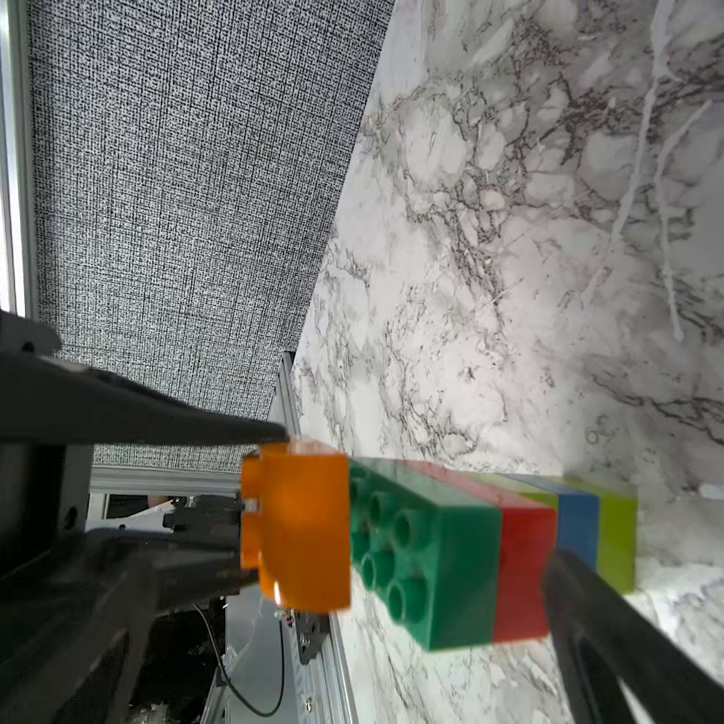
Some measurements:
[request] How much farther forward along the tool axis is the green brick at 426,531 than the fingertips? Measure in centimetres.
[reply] Estimated 1.0 cm.
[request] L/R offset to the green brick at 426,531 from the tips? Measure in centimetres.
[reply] 2.0 cm to the right to line up with the green brick at 426,531.
